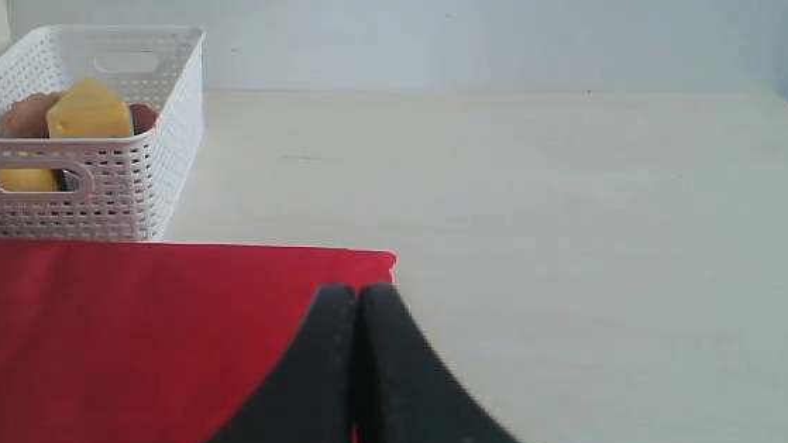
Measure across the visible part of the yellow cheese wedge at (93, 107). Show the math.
Actual size ≈ 5.0 cm
Edges: (51, 107), (128, 107)
Size in the image = 128 − 51 = 77 px
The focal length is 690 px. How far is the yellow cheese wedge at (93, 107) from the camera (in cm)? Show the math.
Depth = focal length × actual size ÷ size in the image = 690 × 5.0 ÷ 77 = 44.8 cm
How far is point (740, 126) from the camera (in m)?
0.64
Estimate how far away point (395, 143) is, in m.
0.61
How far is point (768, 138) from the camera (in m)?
0.62
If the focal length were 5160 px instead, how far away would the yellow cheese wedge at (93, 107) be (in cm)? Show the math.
Depth = focal length × actual size ÷ size in the image = 5160 × 5.0 ÷ 77 = 335.1 cm
